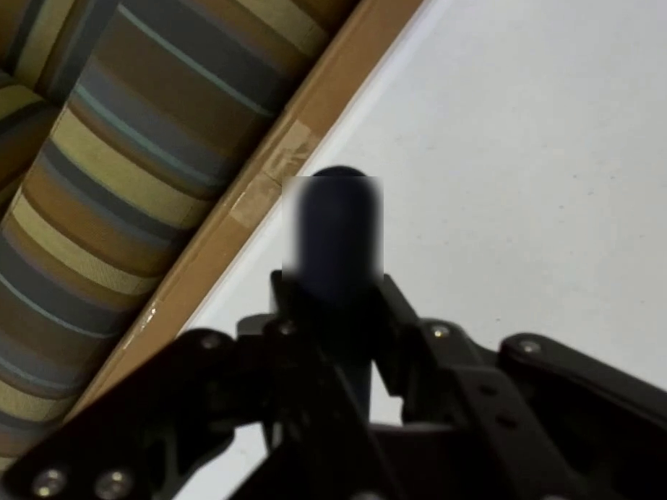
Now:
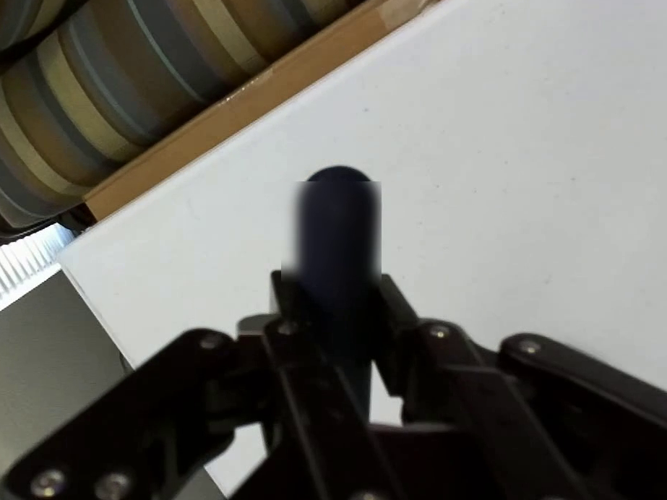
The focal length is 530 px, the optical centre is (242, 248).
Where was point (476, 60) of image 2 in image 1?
hidden
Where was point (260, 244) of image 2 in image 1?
[218, 479]
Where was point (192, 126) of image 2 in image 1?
[105, 377]
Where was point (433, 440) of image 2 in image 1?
on the gripper
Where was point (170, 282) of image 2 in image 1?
out of view
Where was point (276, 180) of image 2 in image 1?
hidden
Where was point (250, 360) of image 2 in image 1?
on the gripper
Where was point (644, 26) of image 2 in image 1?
[491, 154]
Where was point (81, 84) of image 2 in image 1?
out of view
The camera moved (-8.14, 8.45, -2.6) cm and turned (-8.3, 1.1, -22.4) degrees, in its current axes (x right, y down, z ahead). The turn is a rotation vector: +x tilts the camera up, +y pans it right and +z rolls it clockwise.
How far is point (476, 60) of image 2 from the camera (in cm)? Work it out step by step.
In image 1: hidden, so can't triangulate
Depth by eye ≈ 30.9 cm
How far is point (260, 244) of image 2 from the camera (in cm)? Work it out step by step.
In image 1: (218, 479)
Lens distortion: small
With the camera's turn undone = (218, 479) rotated by (8.3, -1.1, 22.4) degrees = (141, 368)
Disparity in y = 368 − 244 = 124 px
Pixels from centre = 368 − 248 = 120 px
Depth = (focal length × move down − pixels from centre × move ahead) ÷ disparity = (530 × 8.45 − 120 × (-2.6)) ÷ 124 = (4478.5 − (-312)) ÷ 124 = 4790.5 ÷ 124 = 38.6 cm
